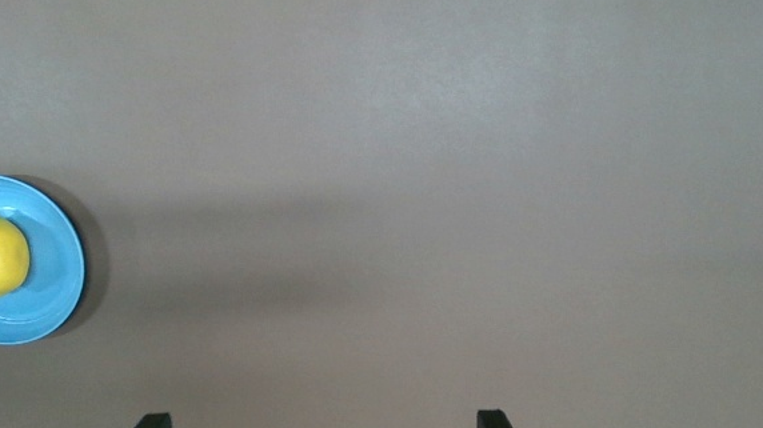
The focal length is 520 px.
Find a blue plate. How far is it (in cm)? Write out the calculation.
Location: (24, 315)
Opposite edges: (8, 178), (8, 343)
Size in the image = 343 - 178 = 165 px
Real size ≈ 19.4 cm
Distance = focal length · real size / size in the image = 520 · 19.4 / 165 = 61.1 cm
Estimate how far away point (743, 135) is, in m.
0.570
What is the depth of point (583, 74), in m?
0.559
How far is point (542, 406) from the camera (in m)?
0.630
